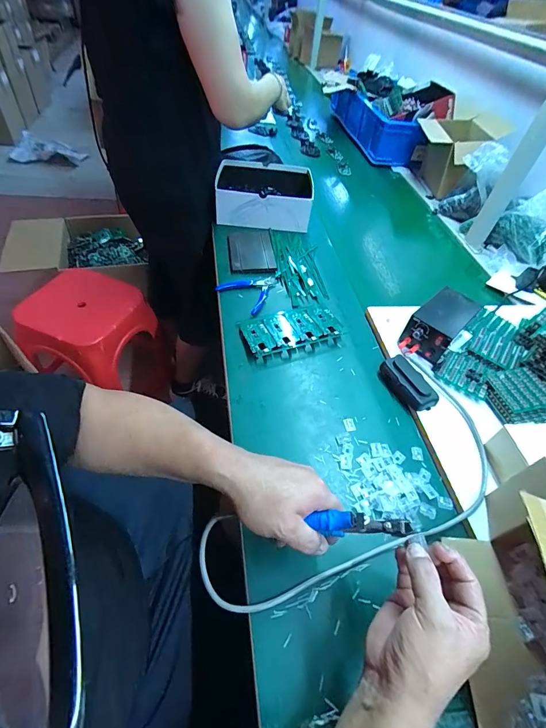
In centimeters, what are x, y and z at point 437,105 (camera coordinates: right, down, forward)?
(55.5, -87.4, 119.6)

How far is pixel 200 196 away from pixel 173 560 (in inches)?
44.71

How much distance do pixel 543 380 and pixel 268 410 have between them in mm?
503

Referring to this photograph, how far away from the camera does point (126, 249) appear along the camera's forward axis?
4.664 feet

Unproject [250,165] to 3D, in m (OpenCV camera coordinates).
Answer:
(-0.064, -0.562, 1.001)

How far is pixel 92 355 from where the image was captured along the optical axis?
100.5 cm

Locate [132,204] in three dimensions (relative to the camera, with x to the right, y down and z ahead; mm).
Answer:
(-461, -523, 1160)

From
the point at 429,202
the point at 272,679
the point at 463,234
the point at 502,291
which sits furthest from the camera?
the point at 429,202

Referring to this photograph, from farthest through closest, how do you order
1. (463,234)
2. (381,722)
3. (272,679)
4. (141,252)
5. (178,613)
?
(141,252)
(463,234)
(178,613)
(272,679)
(381,722)

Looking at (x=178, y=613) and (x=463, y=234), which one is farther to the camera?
(x=463, y=234)

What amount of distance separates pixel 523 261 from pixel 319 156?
839 millimetres

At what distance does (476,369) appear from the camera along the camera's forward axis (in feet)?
2.08

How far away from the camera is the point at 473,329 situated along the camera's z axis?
732 mm

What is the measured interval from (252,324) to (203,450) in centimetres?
35.3

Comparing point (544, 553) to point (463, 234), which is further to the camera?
point (463, 234)

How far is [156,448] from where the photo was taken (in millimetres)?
379

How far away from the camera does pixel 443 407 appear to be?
584 mm

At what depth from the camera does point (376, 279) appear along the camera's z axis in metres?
0.85

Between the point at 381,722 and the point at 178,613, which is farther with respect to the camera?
the point at 178,613

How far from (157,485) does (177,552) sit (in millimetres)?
106

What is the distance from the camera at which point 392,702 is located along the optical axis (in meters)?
0.28

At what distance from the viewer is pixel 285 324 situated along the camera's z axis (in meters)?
0.69

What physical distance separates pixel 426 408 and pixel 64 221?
154.5 cm
